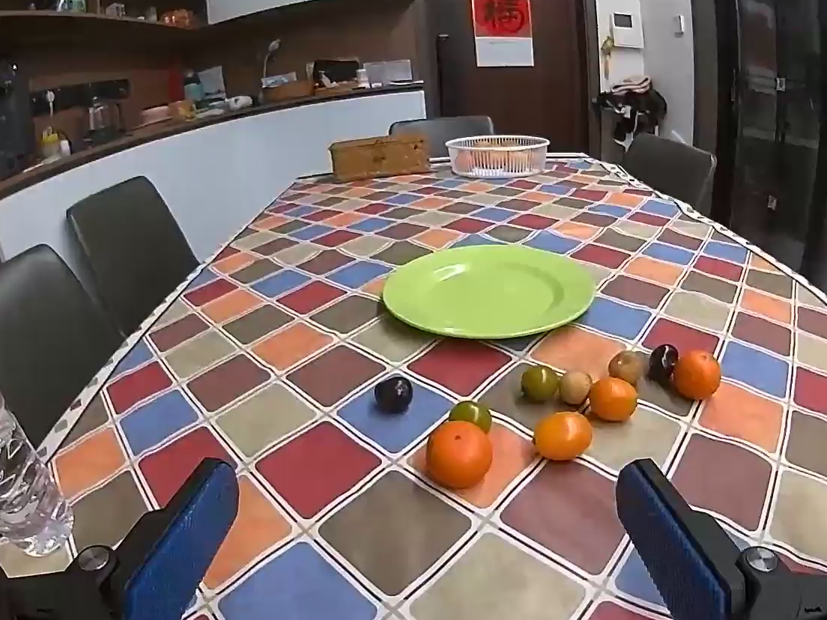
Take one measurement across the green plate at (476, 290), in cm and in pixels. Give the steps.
Real span ≈ 21.6 cm
Edges: (383, 291), (594, 291)
Span in the image = 594 − 383 = 211 px
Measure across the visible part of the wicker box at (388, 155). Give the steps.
Real span ≈ 24.4 cm
Edges: (331, 162), (427, 151)
Span in the image = √((427 − 331)² + (162 − 151)²) = 97 px
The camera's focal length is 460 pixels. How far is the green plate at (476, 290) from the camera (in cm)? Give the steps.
Distance from the camera = focal length × real span ÷ span in the image = 460 × 21.6 ÷ 211 = 47.1 cm
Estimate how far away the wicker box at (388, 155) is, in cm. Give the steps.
Distance from the camera = focal length × real span ÷ span in the image = 460 × 24.4 ÷ 97 = 115.7 cm
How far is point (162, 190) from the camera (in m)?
1.281
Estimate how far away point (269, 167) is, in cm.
205.0
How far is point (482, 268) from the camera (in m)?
0.538
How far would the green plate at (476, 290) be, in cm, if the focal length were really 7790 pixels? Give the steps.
Distance from the camera = focal length × real span ÷ span in the image = 7790 × 21.6 ÷ 211 = 797.5 cm
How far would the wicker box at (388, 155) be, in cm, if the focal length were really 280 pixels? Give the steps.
Distance from the camera = focal length × real span ÷ span in the image = 280 × 24.4 ÷ 97 = 70.4 cm
